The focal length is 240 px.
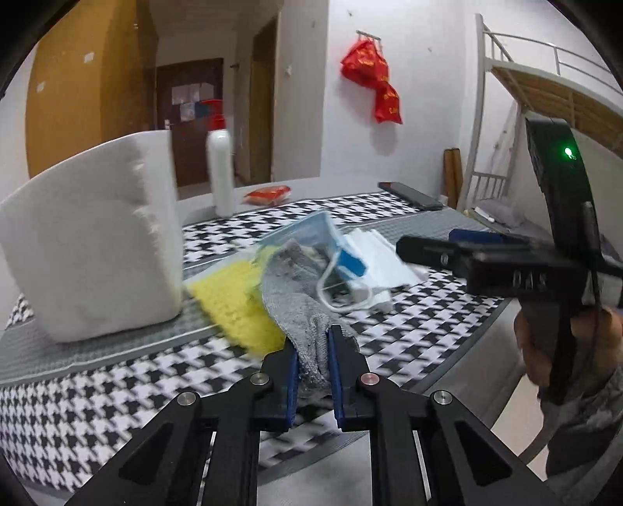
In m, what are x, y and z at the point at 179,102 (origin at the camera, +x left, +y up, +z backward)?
(1.939, 2.449, -2.428)

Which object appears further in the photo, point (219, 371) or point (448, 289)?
point (448, 289)

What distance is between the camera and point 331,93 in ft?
3.65

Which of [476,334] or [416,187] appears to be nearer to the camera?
[476,334]

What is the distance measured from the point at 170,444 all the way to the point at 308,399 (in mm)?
112

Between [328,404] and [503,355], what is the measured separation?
6.67 inches

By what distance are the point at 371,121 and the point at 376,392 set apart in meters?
1.67

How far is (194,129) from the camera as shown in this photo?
279.5 cm

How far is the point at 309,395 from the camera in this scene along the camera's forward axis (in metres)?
0.14

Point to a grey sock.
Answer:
[300, 304]

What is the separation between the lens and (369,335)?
0.19 m

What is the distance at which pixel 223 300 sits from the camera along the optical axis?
7.60 inches

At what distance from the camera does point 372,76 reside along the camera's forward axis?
1.04 m

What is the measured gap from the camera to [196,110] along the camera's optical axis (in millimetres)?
2639

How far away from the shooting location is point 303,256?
0.17m

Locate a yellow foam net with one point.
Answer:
[237, 307]

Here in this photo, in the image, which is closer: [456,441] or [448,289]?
[456,441]

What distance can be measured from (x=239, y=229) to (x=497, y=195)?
2108 millimetres

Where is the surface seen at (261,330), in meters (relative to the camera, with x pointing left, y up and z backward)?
(0.040, -0.046, -0.177)
